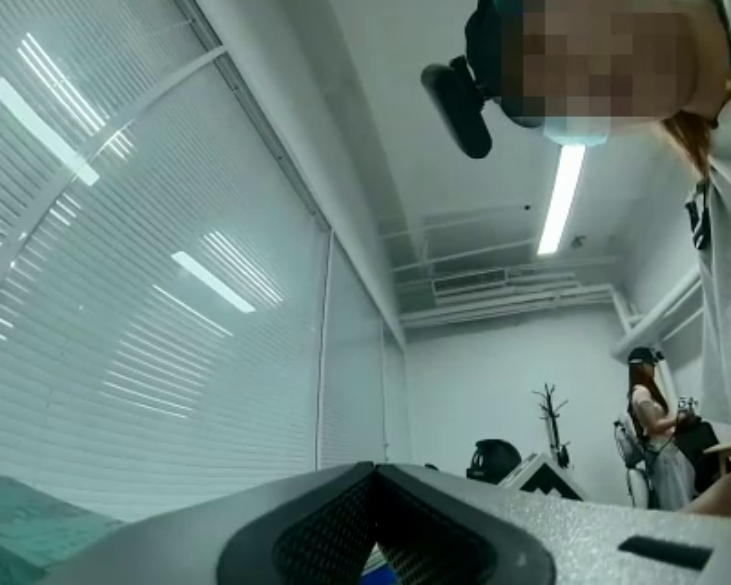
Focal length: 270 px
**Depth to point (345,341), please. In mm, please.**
Approximately 1603 mm.

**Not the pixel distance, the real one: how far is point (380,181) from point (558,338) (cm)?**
It's about 298.0 cm.

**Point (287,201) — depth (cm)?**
Maybe 128.0 cm.

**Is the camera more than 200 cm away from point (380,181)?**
Yes

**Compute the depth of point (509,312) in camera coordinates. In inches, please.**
129.3 in.

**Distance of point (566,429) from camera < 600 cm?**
Yes

